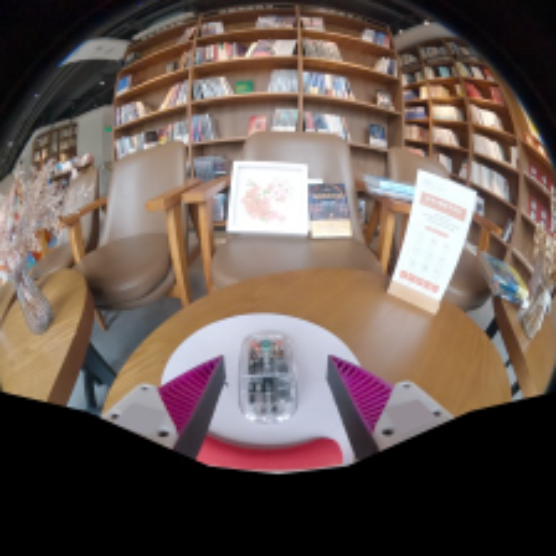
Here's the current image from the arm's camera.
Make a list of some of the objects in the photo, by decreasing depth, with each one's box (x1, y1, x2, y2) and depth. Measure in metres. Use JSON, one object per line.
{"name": "dark blue book", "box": [367, 124, 387, 146], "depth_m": 1.453}
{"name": "white framed floral picture", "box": [226, 161, 308, 236], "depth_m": 0.793}
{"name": "dark blue book", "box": [308, 184, 352, 238], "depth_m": 0.785}
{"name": "brown leather chair", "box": [62, 141, 201, 310], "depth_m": 0.650}
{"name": "brown leather chair", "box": [204, 132, 382, 290], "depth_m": 0.640}
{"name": "white sign with wooden base", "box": [387, 171, 477, 313], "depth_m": 0.258}
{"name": "transparent plastic computer mouse", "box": [238, 333, 298, 424], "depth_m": 0.208}
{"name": "white round mat", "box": [161, 313, 360, 464], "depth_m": 0.184}

